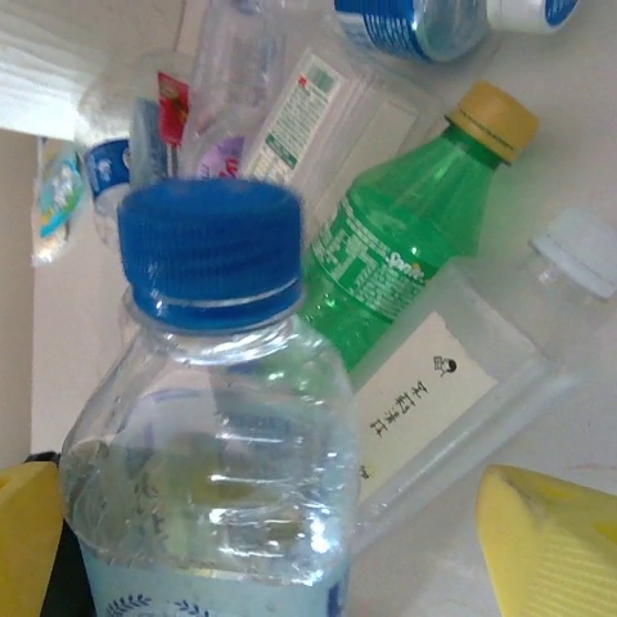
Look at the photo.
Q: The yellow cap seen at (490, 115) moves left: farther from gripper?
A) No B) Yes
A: A
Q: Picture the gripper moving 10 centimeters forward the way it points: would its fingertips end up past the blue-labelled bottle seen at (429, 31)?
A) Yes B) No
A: B
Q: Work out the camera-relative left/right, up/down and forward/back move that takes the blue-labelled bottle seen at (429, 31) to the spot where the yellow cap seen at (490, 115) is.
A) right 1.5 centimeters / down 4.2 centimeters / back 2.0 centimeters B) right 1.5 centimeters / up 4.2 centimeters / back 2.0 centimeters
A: A
